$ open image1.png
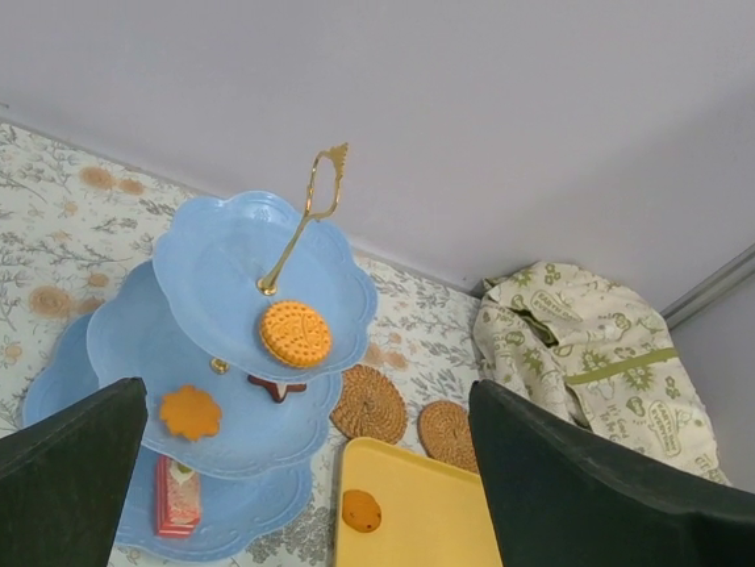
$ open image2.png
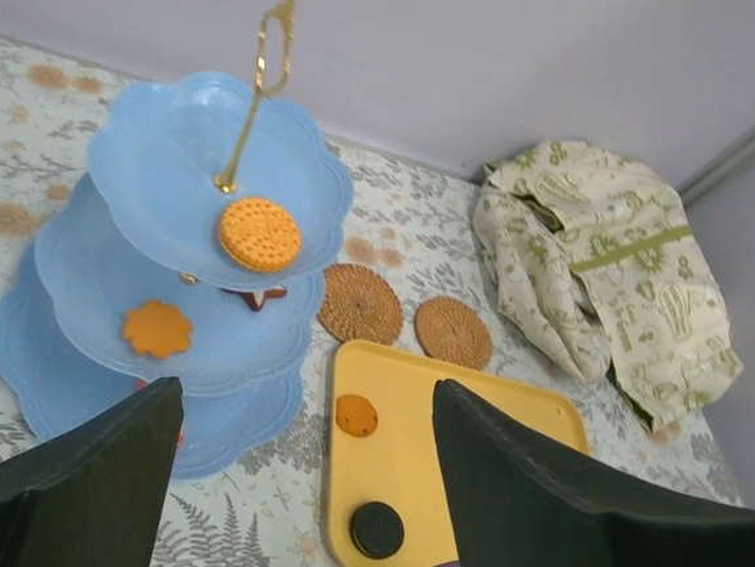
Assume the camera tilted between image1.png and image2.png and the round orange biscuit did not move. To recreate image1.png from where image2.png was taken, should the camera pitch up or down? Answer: Up
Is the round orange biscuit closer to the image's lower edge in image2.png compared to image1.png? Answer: No
